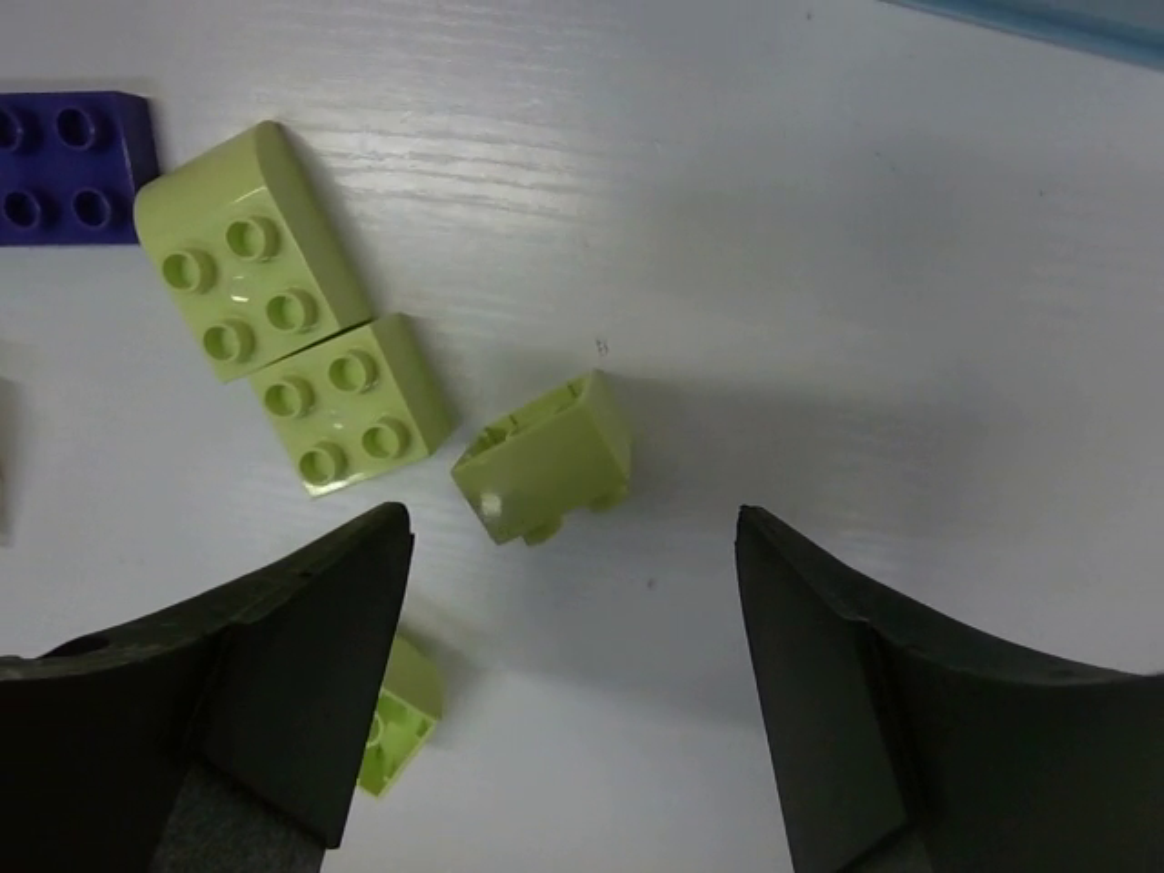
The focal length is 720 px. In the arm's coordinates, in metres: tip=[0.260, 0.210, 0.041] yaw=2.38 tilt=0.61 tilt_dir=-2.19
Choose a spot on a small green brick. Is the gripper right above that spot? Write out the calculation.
Small green brick: at (551, 459)
Spot straight below the gripper: (570, 522)
Error right in the image ≈ -0.004 m
Error up in the image ≈ 0.014 m
Image right, in the arm's axes = (cos(yaw), sin(yaw)) = (cos(2.38), sin(2.38)) = (-0.724, 0.690)
Image up, in the arm's axes = (-sin(yaw), cos(yaw)) = (-0.690, -0.724)
Move = error right * image right + error up * image up = -0.004 * (-0.724, 0.690) + 0.014 * (-0.690, -0.724) = (-0.007, -0.013) m
New position = tip + move = (0.260, 0.210) + (-0.007, -0.013) = (0.253, 0.197) m
Distance to move = sqrt((-0.007)^2 + (-0.013)^2) = 0.015 m
Lined up (within 0.02 m)? 0.015 < 0.02, so yes
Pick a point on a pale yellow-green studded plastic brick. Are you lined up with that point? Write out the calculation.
Pale yellow-green studded plastic brick: at (240, 240)
Spot straight below the gripper: (570, 522)
Error right in the image ≈ -0.068 m
Error up in the image ≈ 0.057 m
Image right, in the arm's axes = (cos(yaw), sin(yaw)) = (cos(2.38), sin(2.38)) = (-0.724, 0.690)
Image up, in the arm's axes = (-sin(yaw), cos(yaw)) = (-0.690, -0.724)
Move = error right * image right + error up * image up = -0.068 * (-0.724, 0.690) + 0.057 * (-0.690, -0.724) = (0.010, -0.088) m
New position = tip + move = (0.260, 0.210) + (0.010, -0.088) = (0.270, 0.122) m
Distance to move = sqrt(0.010^2 + (-0.088)^2) = 0.089 m
Lined up (within 0.02 m)? 0.089 >= 0.02, so no
